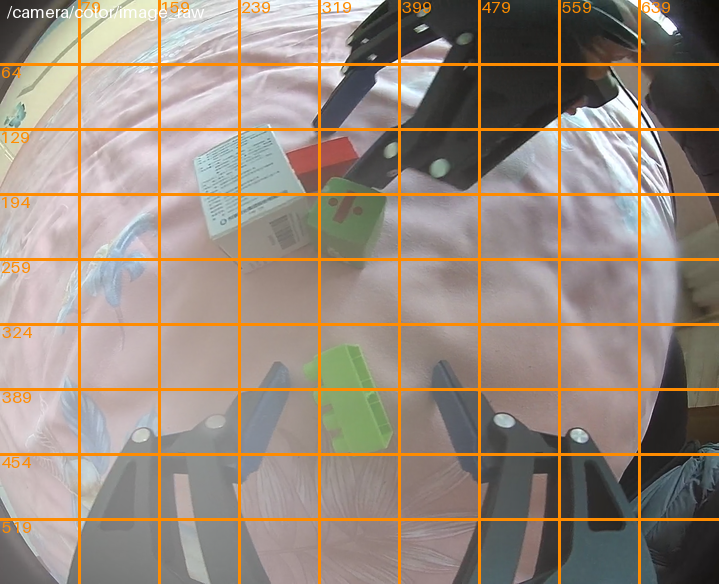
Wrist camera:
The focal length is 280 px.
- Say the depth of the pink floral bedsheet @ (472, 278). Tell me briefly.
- Somewhere near 5.2 in.
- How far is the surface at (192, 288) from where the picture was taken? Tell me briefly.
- Close to 5.1 in.
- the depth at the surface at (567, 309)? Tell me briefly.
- The depth is 5.1 in.
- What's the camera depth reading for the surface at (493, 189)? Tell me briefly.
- It's 5.8 in away.
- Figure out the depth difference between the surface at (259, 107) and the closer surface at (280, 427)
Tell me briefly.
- Just about 1.9 in.
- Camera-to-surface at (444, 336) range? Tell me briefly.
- Approximately 4.9 in.
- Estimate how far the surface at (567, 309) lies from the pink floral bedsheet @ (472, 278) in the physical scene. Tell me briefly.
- approx 2.6 in
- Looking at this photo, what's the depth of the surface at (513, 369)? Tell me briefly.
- About 4.6 in.
